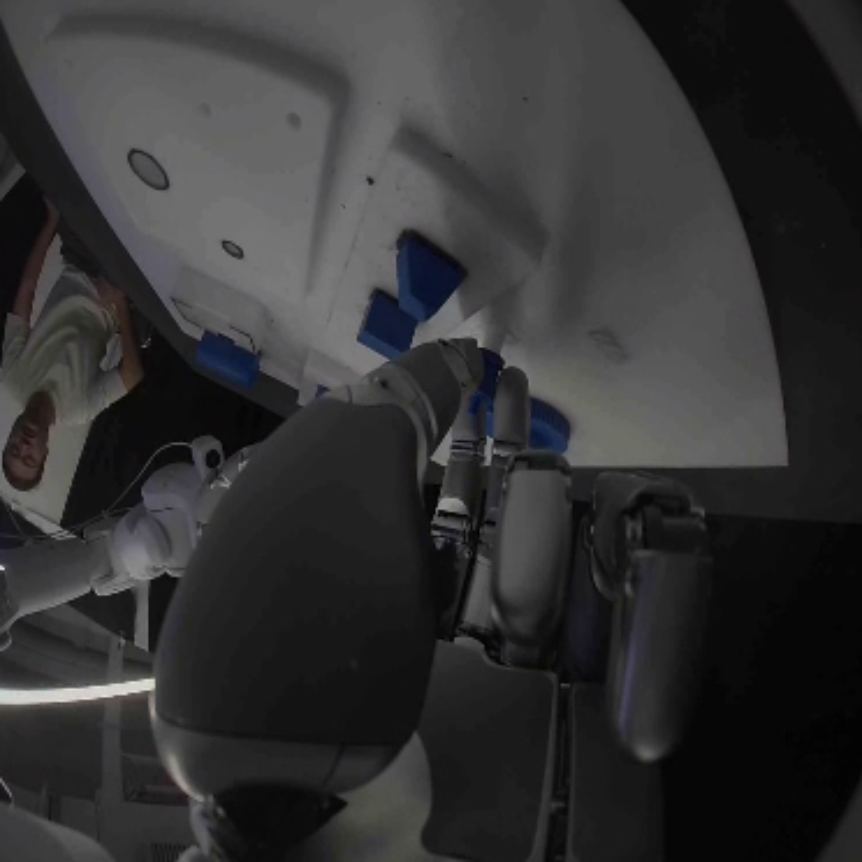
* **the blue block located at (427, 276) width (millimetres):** 18
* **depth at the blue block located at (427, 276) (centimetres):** 9.1
